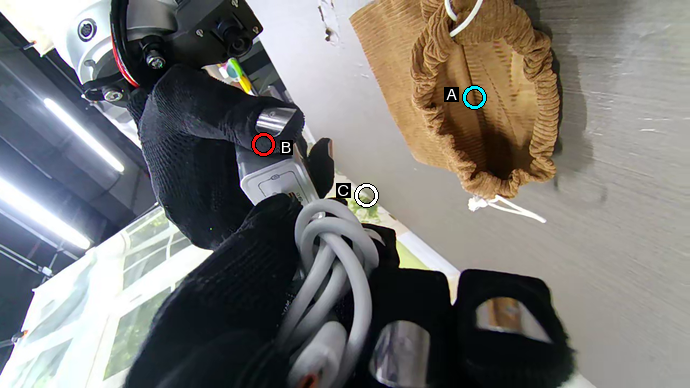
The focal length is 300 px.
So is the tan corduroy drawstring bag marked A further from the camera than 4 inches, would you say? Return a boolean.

True

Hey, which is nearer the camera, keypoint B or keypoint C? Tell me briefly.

Keypoint B, by the look of it.

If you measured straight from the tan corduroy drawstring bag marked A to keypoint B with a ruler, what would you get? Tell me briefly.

That's roughly 8.3 inches.

